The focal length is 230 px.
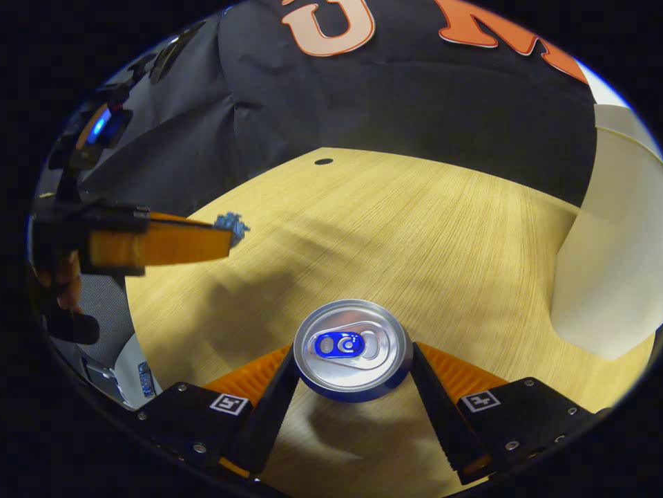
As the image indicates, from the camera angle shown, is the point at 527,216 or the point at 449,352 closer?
the point at 449,352

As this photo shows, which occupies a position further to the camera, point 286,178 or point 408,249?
point 286,178

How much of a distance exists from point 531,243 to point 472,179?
9.23 inches

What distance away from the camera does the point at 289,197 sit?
0.45m

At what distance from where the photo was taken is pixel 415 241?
28.0 centimetres

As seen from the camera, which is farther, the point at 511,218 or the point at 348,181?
the point at 348,181

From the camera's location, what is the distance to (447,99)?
0.32 m

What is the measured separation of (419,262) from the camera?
25.1 cm

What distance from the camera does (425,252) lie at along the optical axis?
261 mm

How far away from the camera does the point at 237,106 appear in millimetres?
552

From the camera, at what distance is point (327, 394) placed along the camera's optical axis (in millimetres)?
97

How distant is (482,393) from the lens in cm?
5.7

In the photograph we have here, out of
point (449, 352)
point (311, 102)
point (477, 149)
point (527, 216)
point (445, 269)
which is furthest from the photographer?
point (311, 102)

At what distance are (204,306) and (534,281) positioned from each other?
0.43m

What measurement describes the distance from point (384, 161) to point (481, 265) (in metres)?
0.41

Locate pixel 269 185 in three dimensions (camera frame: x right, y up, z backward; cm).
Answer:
(-15.8, 18.1, -52.5)

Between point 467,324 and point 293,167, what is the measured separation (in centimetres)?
60.0

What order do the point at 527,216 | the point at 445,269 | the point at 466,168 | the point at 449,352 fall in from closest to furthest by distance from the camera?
1. the point at 449,352
2. the point at 445,269
3. the point at 527,216
4. the point at 466,168

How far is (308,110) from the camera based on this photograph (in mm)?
568

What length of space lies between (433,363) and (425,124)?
0.54m

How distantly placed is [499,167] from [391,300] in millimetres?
452

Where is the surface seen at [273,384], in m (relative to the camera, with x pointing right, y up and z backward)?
(-0.032, -0.079, -0.091)

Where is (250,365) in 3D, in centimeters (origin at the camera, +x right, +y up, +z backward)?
(-5.2, -8.0, -11.2)
